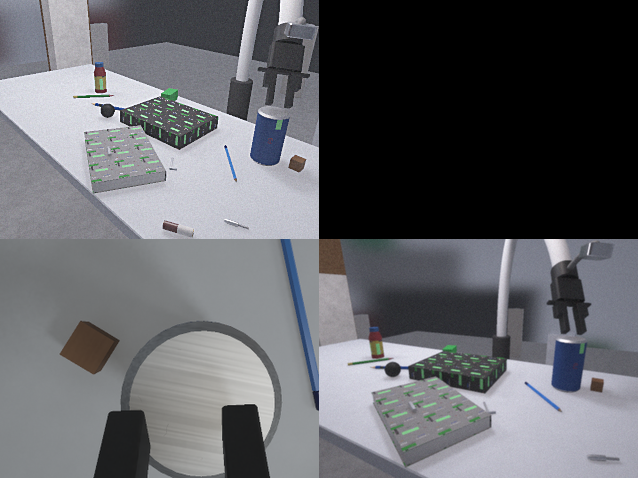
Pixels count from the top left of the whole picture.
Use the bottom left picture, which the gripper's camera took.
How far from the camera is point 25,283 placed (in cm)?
28.3

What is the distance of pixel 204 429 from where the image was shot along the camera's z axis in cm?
16.0

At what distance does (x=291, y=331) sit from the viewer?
27.6cm

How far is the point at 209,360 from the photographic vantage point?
0.519ft

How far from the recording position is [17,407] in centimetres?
28.9

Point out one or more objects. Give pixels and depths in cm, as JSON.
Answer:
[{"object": "cube", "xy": [89, 347], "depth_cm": 25.8}, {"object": "pencil", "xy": [300, 312], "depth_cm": 26.8}, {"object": "can", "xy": [196, 392], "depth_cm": 15.9}]
